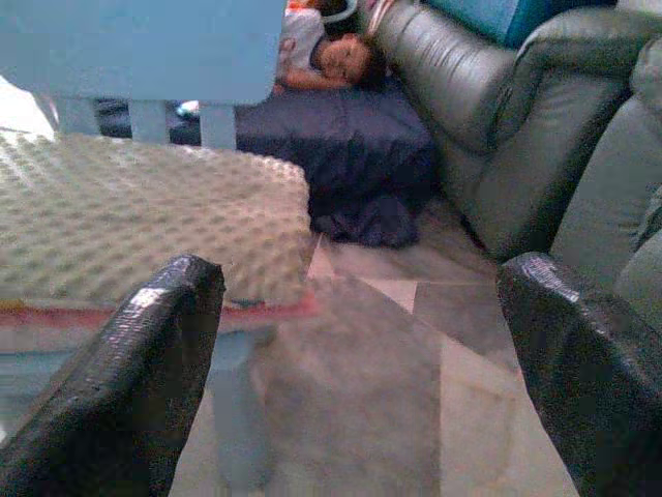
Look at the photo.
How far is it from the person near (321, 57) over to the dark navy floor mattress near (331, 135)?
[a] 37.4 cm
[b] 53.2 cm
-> [a] 37.4 cm
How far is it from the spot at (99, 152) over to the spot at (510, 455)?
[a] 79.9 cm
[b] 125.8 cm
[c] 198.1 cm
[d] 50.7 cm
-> [a] 79.9 cm
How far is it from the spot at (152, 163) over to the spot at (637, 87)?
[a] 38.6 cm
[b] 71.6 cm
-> [b] 71.6 cm
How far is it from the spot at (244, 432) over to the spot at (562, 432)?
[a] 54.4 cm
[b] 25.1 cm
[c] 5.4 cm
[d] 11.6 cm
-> [a] 54.4 cm
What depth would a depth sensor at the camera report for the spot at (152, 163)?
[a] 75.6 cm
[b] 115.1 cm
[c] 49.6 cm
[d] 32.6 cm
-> [c] 49.6 cm
